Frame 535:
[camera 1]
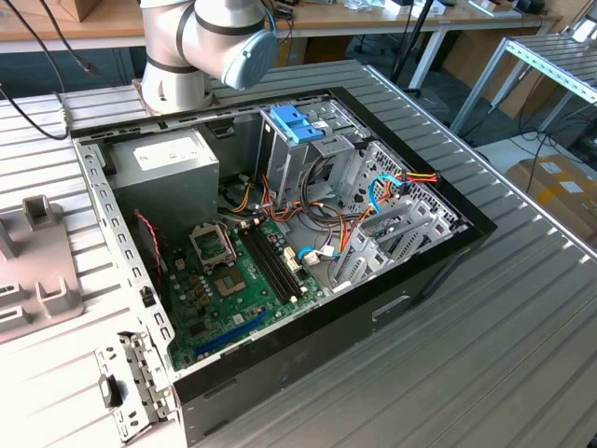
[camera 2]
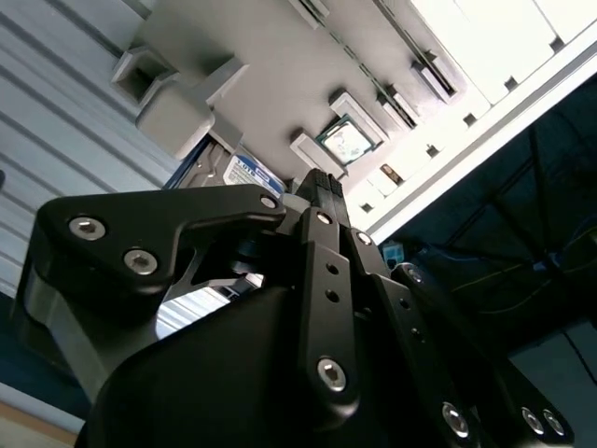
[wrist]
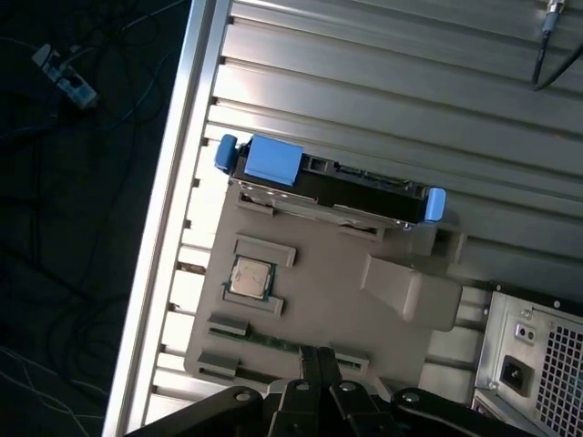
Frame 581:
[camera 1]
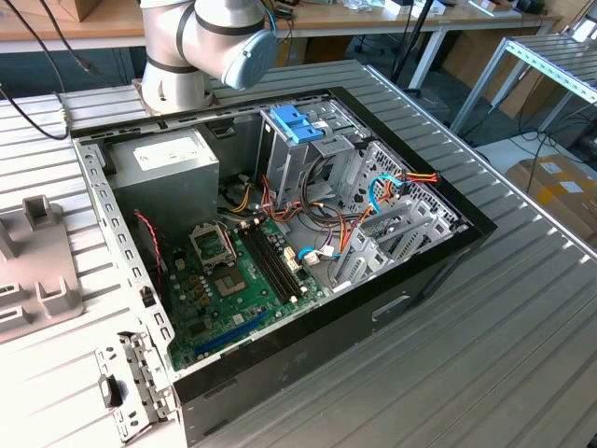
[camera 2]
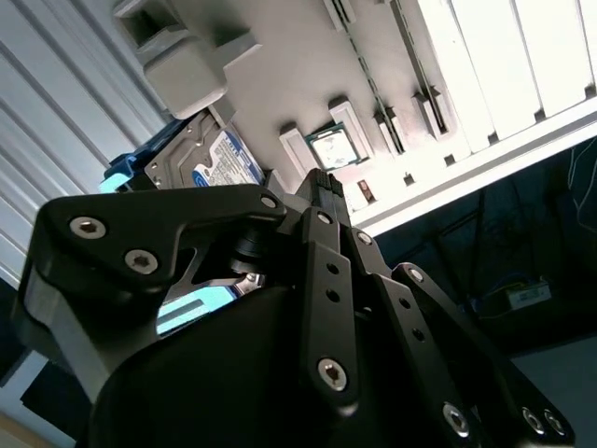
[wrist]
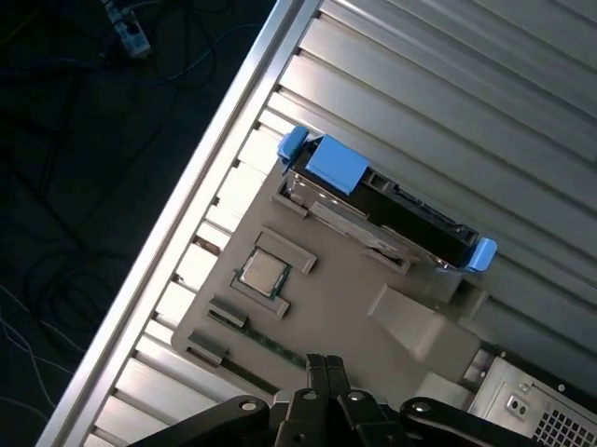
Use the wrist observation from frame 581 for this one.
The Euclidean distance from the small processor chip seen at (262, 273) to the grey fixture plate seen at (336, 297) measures 7.1 centimeters.
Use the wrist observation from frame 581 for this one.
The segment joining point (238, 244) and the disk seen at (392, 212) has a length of 17.8 centimeters.
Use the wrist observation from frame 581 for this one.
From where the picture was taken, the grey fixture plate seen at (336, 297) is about 33.5 centimeters away.
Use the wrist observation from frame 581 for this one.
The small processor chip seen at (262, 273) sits 32.4 centimeters from the camera.
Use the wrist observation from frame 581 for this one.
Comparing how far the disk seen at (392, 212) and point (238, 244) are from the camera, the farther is point (238, 244).
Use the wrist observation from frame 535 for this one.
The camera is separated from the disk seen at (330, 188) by 18.6 centimeters.
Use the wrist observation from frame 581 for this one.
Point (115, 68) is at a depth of 114.8 centimeters.
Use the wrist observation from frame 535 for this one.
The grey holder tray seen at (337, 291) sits 33.5 centimeters from the camera.
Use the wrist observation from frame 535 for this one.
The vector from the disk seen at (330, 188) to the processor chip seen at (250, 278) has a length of 16.4 centimeters.
